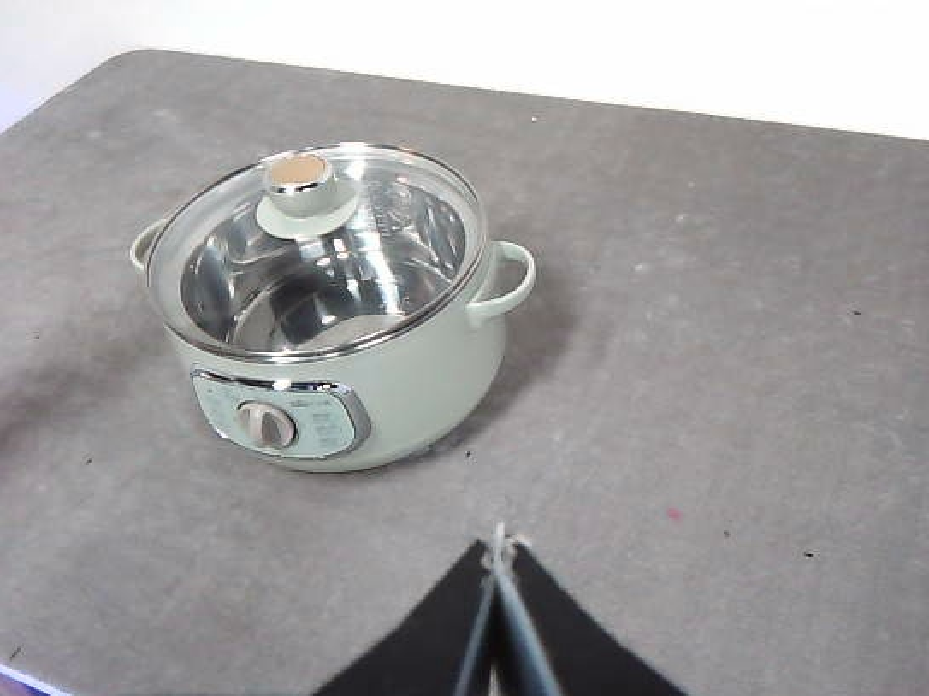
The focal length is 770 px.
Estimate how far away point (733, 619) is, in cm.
47.9
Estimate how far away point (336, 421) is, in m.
0.500
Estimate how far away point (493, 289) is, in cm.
53.3
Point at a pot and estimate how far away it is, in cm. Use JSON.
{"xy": [322, 286], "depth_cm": 62.7}
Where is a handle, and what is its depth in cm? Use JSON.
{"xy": [481, 308], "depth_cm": 51.1}
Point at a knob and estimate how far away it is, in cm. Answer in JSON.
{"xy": [269, 426], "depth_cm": 49.9}
